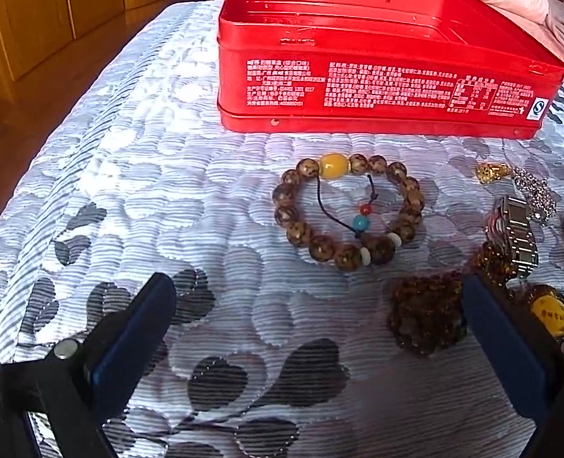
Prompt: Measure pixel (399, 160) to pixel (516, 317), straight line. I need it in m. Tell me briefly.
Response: Around 0.137 m, point to point.

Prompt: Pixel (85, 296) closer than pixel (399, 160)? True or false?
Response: True

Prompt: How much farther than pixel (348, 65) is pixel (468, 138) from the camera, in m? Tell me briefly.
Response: Approximately 0.046 m.

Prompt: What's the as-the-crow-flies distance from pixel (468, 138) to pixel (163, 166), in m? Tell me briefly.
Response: Looks like 0.200 m.

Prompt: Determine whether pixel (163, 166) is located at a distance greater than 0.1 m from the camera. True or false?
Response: True

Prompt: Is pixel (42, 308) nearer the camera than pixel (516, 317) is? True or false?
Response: False

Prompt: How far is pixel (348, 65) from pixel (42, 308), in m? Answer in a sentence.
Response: It comes to 0.193 m.

